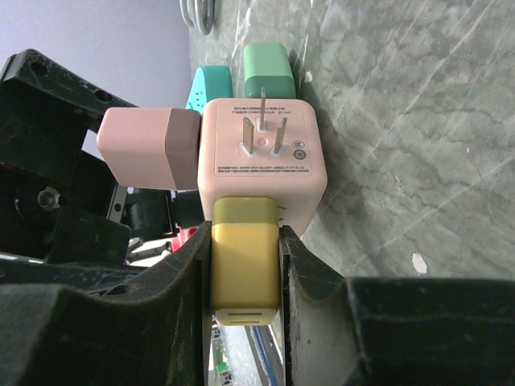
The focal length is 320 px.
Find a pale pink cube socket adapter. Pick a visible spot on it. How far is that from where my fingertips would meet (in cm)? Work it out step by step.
Where the fingertips would meet: pixel (256, 226), depth ≈ 14.9 cm
Pale pink cube socket adapter: pixel (147, 145), depth ≈ 14.4 cm
Ahead = object depth - fingertip depth = 14.4 - 14.9 = -0.5 cm
Right of the fingertips ≈ -5.0 cm
Down from the fingertips ≈ -3.8 cm
Total distance = sqrt(ahead^2 + right^2 + down^2) = sqrt((-0.5)^2 + (-5.0)^2 + (-3.8)^2) = 6.3 cm
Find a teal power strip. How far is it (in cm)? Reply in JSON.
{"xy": [212, 84], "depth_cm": 33.2}
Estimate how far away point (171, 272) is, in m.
0.088
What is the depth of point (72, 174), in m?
0.187
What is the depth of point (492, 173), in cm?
8.4
